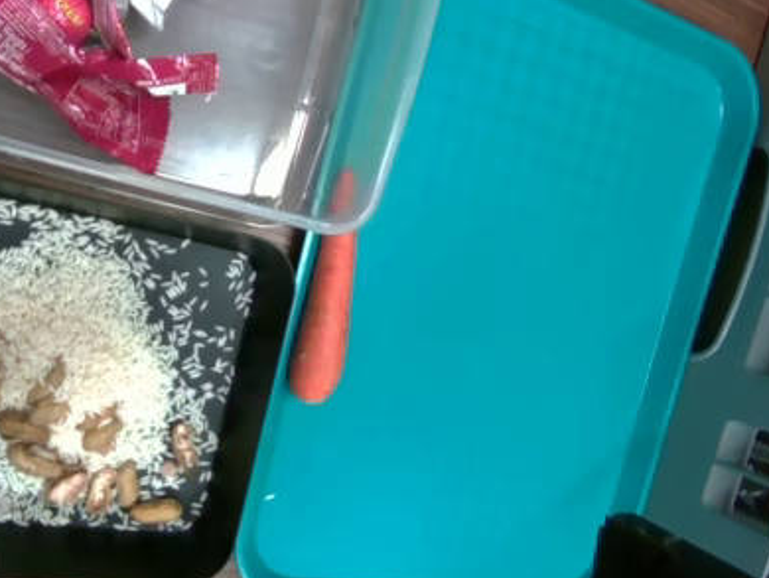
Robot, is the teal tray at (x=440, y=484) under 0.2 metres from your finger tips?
nope
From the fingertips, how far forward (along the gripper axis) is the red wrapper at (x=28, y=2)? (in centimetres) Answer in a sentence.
The fingertips would come level with the red wrapper at (x=28, y=2) after a forward move of 22.6 centimetres.
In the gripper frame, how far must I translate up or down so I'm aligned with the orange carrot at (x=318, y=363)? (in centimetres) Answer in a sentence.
For the arm to point straight at the orange carrot at (x=318, y=363), its up/down shift in the tool frame is 11.0 centimetres down.
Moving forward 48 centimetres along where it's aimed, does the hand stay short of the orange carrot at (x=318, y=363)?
nope
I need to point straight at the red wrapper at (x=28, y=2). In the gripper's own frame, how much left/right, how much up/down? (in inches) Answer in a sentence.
The sideways and vertical offset from the gripper's axis to the red wrapper at (x=28, y=2) is 4.4 inches left and 2.8 inches up.
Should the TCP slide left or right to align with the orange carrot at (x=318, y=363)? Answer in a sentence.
Horizontally, the orange carrot at (x=318, y=363) is offset from the gripper to the right.
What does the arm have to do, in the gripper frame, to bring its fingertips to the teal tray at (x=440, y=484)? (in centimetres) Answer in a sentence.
The hand-frame displacement from the fingertips to the teal tray at (x=440, y=484) is 9.8 centimetres right, 21.5 centimetres down and 25.6 centimetres forward.
